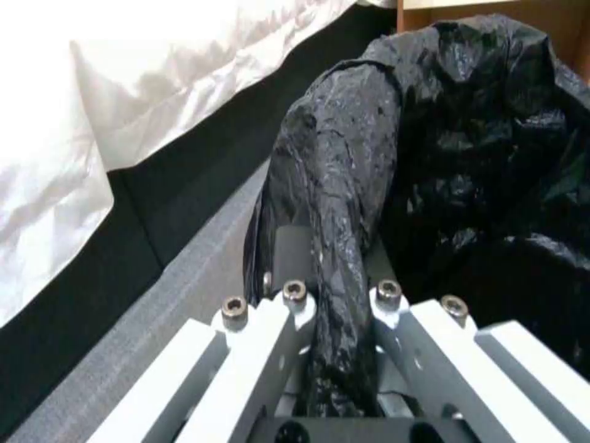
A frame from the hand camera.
Q: Taking the spot at pixel [367, 395] as the closer one, how much farther is the spot at pixel [389, 67]?
1: 51 mm
2: 103 mm
A: 1
Q: Taking the spot at pixel [59, 199] as the closer one, how much farther is the spot at pixel [298, 52]?
1: 926 mm
2: 538 mm
3: 1595 mm
4: 312 mm
A: 4
Q: Taking the spot at pixel [546, 393] as the closer one, how much farther is the spot at pixel [511, 118]?
1: 94 mm
2: 47 mm
A: 1
Q: Say how far the spot at pixel [511, 118] is from the spot at pixel [298, 52].
1: 231 mm
2: 68 mm
3: 125 mm
4: 424 mm
A: 4
Q: What is the distance between the camera and the spot at pixel [424, 186]?
1: 91 mm
2: 175 mm
A: 2
